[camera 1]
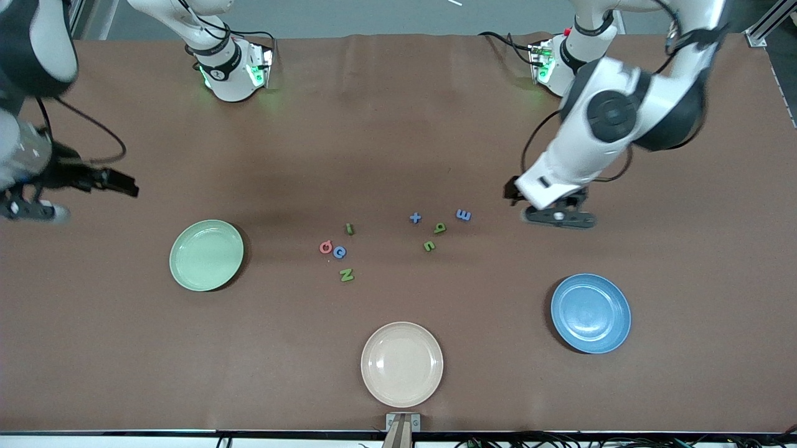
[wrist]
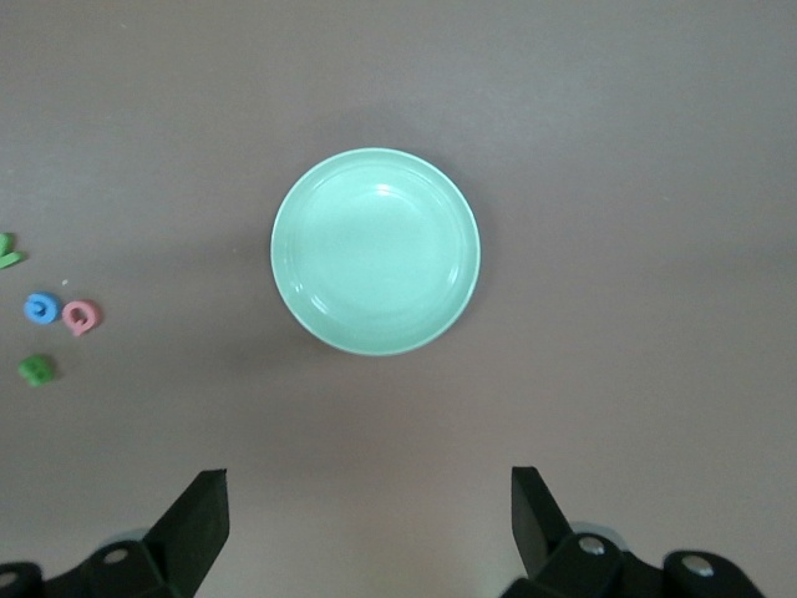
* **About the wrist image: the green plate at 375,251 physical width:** 20.1 cm.
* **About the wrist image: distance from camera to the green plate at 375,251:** 47.7 cm.
